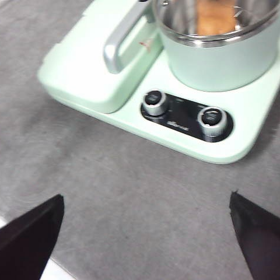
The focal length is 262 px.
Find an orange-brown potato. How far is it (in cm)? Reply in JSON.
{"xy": [215, 17], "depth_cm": 31.9}
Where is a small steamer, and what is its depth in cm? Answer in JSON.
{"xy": [223, 61], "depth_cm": 31.7}
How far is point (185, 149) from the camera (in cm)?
34.7
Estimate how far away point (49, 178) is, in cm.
43.9
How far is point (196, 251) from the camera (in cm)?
32.3
